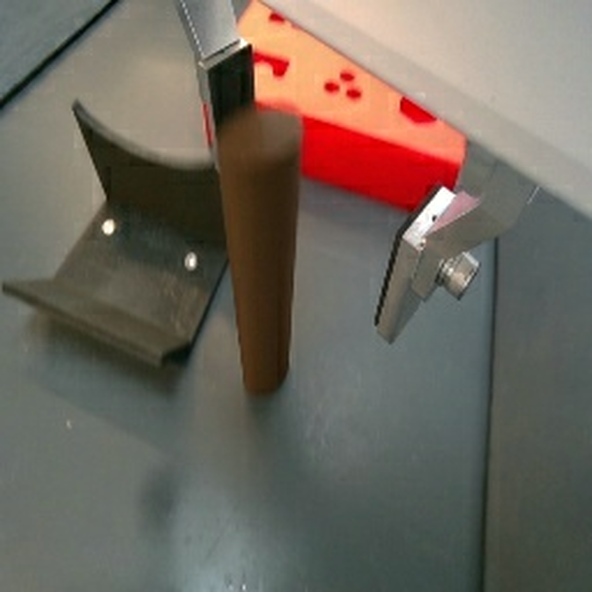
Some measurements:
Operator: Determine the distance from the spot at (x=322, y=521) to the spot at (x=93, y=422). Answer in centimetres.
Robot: 15.5
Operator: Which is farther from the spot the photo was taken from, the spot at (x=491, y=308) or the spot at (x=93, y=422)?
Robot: spot at (x=491, y=308)
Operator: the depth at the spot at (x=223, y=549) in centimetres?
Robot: 20.7
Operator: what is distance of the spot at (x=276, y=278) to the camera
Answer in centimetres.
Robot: 17.4
